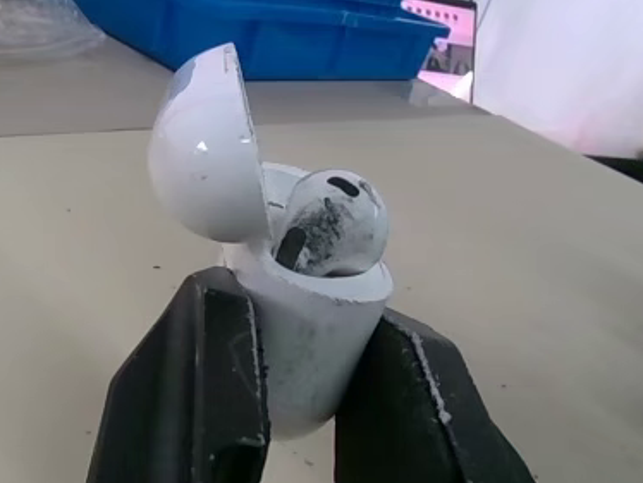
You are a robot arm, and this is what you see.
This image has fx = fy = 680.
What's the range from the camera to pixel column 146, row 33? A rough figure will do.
approx. 20 inches

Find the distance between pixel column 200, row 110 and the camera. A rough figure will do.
approx. 3 inches

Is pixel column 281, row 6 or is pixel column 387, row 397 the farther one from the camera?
pixel column 281, row 6

